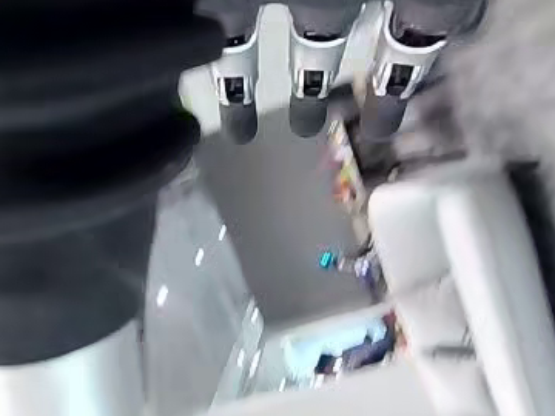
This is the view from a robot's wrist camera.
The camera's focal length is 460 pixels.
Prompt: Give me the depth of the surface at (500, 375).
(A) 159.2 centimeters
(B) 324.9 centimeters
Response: A

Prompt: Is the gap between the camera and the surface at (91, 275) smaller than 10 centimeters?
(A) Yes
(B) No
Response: B

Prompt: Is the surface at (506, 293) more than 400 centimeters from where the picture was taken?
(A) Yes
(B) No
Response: B

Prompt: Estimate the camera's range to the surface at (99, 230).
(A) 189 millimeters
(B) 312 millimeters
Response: A

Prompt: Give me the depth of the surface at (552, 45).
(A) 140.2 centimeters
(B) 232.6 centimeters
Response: A

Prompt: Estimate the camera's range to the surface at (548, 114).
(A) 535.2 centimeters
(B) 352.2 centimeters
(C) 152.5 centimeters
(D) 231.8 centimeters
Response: C

